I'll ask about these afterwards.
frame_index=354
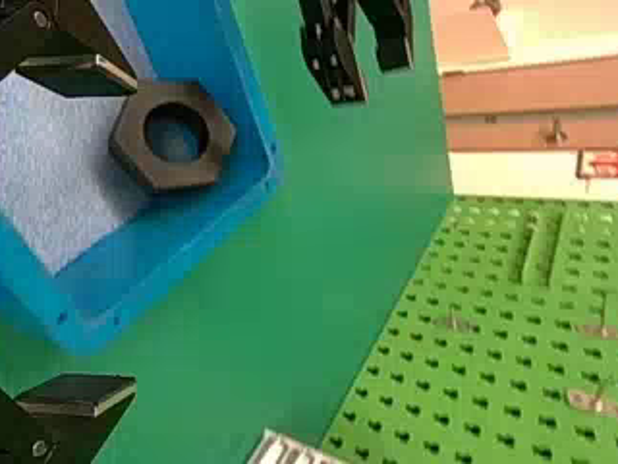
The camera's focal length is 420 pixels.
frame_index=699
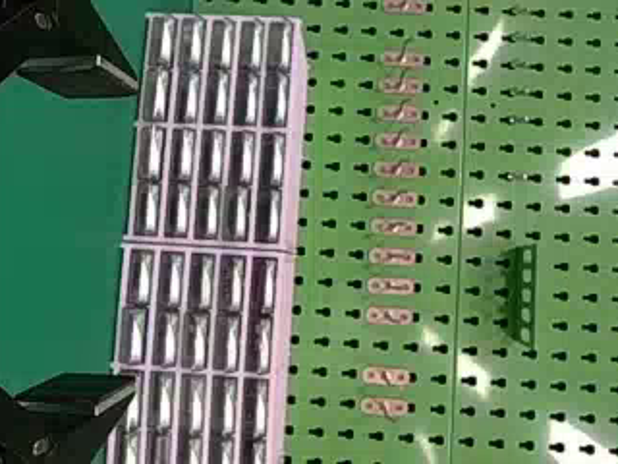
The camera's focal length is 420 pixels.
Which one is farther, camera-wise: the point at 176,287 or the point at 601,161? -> The point at 601,161.
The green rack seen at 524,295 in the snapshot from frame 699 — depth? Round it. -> 26 inches.
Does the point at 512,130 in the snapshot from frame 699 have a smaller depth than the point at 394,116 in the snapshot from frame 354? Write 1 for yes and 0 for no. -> 1
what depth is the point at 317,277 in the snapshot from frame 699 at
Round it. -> 28 inches.
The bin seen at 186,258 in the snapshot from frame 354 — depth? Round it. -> 13 inches.
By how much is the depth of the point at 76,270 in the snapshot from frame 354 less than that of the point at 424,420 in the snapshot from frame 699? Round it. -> 13 inches.
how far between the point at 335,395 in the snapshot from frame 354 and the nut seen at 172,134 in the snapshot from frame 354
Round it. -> 20 inches.
